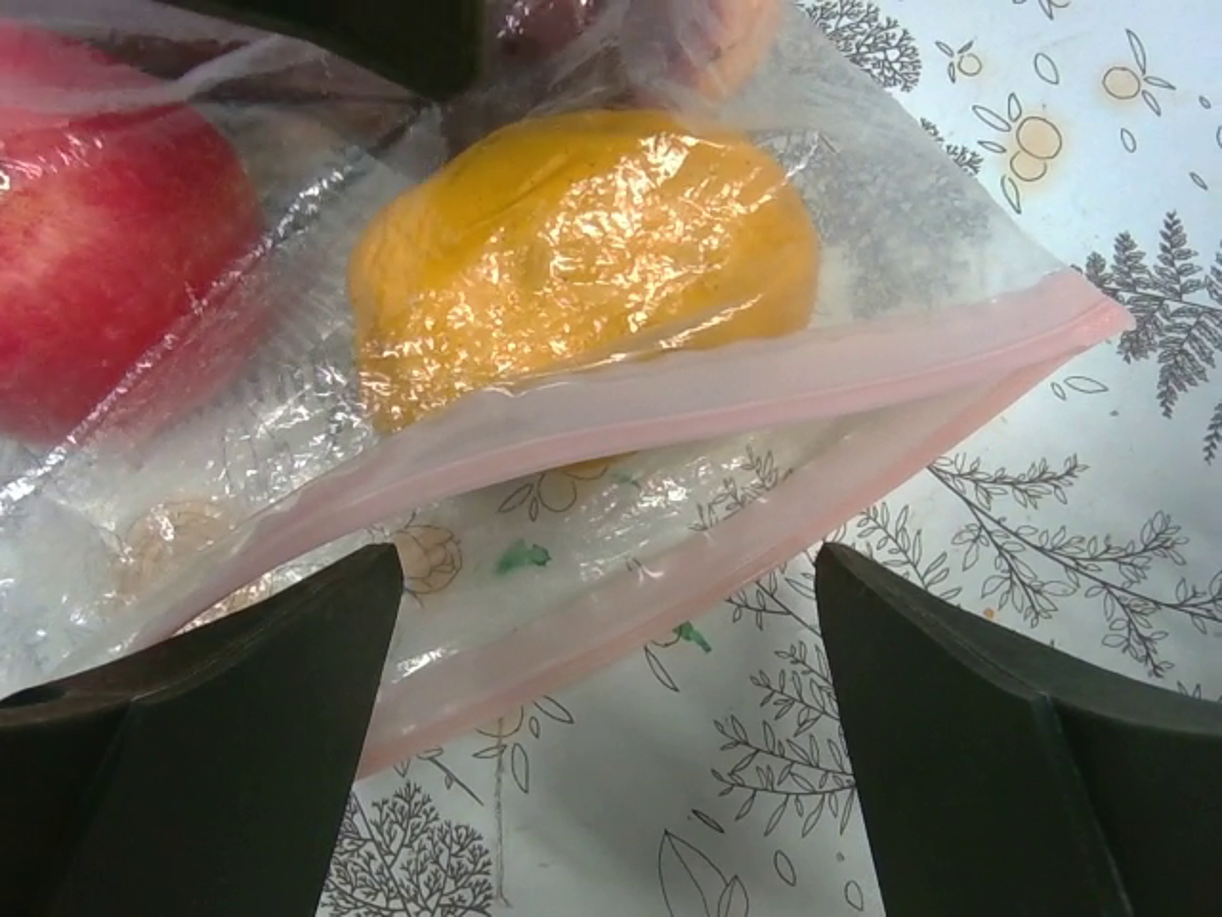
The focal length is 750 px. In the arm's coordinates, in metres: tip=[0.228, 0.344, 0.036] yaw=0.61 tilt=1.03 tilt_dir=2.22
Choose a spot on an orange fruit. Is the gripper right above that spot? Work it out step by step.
Orange fruit: at (583, 239)
Going straight down, the gripper lands at: (612, 566)
Offset right in the picture ≈ -0.001 m
Offset up in the picture ≈ 0.054 m
Picture right, in the arm's axes = (cos(yaw), sin(yaw)) = (cos(0.61), sin(0.61)) = (0.820, 0.573)
Picture up, in the arm's axes = (-sin(yaw), cos(yaw)) = (-0.573, 0.820)
Move = offset right * picture right + offset up * picture up = -0.001 * (0.820, 0.573) + 0.054 * (-0.573, 0.820) = (-0.032, 0.044) m
Goal = tip + move = (0.228, 0.344) + (-0.032, 0.044) = (0.196, 0.388) m
Length of the move = sqrt((-0.032)^2 + 0.044^2) = 0.054 m
Lined up (within 0.02 m)? 0.054 >= 0.02, so no
